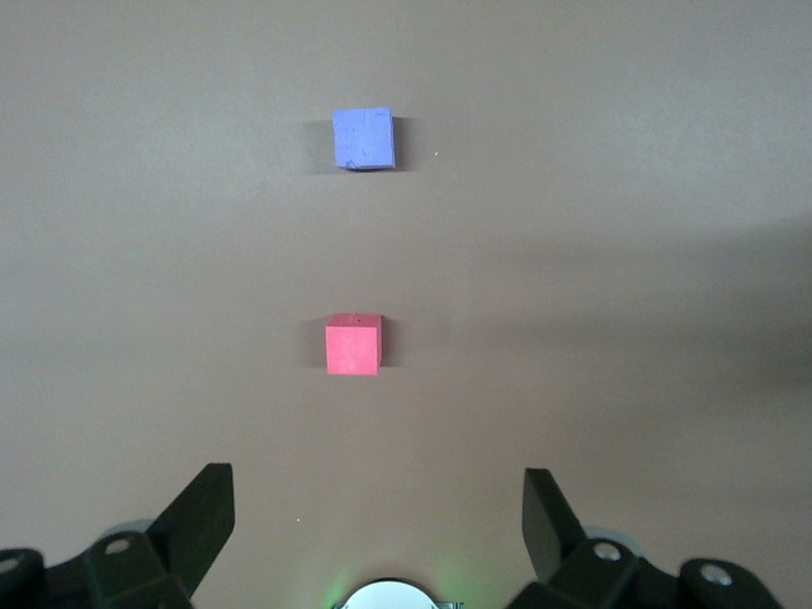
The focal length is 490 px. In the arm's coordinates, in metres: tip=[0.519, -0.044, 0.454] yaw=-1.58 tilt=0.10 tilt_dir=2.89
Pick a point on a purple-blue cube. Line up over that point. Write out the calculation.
Purple-blue cube: at (364, 130)
Going straight down, the gripper lands at: (410, 290)
Gap right in the picture ≈ -0.044 m
Gap up in the picture ≈ 0.182 m
Picture right, in the arm's axes = (cos(yaw), sin(yaw)) = (cos(-1.58), sin(-1.58)) = (-0.009, -1.000)
Picture up, in the arm's axes = (-sin(yaw), cos(yaw)) = (1.000, -0.009)
Move = gap right × picture right + gap up × picture up = -0.044 × (-0.009, -1.000) + 0.182 × (1.000, -0.009) = (0.182, 0.042) m
Target = tip + move = (0.519, -0.044) + (0.182, 0.042) = (0.701, -0.002) m
Length of the move = √(0.182² + 0.042²) = 0.187 m
Lined up to begin with (within 0.02 m)? 0.187 ≥ 0.02, so no
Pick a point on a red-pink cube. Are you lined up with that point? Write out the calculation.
Red-pink cube: at (353, 333)
Going straight down, the gripper lands at: (410, 290)
Gap right in the picture ≈ -0.067 m
Gap up in the picture ≈ -0.042 m
Picture right, in the arm's axes = (cos(yaw), sin(yaw)) = (cos(-1.58), sin(-1.58)) = (-0.009, -1.000)
Picture up, in the arm's axes = (-sin(yaw), cos(yaw)) = (1.000, -0.009)
Move = gap right × picture right + gap up × picture up = -0.067 × (-0.009, -1.000) + (-0.042) × (1.000, -0.009) = (-0.041, 0.067) m
Target = tip + move = (0.519, -0.044) + (-0.041, 0.067) = (0.478, 0.023) m
Length of the move = √((-0.041)² + 0.067²) = 0.079 m
Lined up (within 0.02 m)? 0.079 ≥ 0.02, so no
